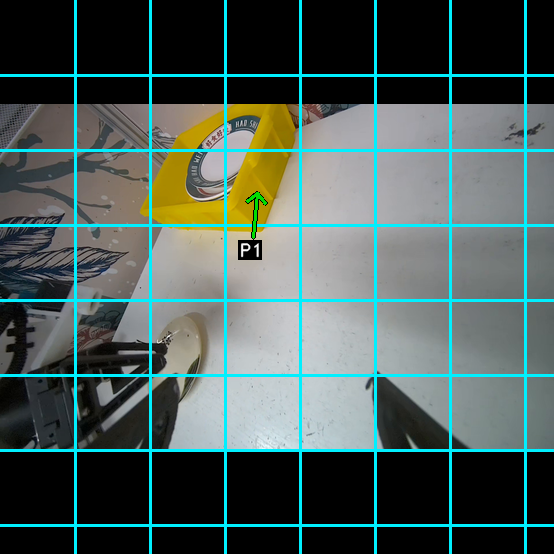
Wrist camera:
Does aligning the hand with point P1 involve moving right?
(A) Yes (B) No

B

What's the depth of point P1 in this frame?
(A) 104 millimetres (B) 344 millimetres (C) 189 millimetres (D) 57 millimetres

B

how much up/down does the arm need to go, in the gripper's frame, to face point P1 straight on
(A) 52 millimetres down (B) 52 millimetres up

B

